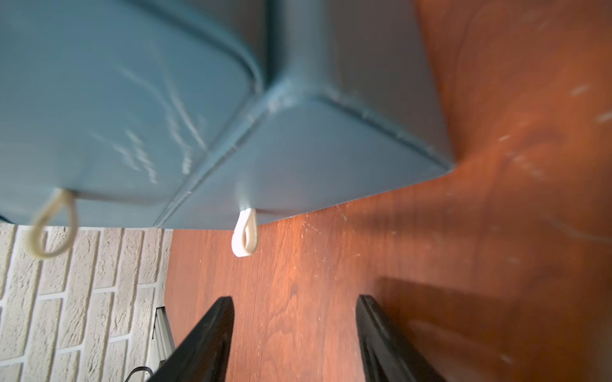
From the tips of the fingers, how far is it to the white loop handle seen at (x=244, y=236)?
[1] 1.7 in
[2] 2.9 in
1
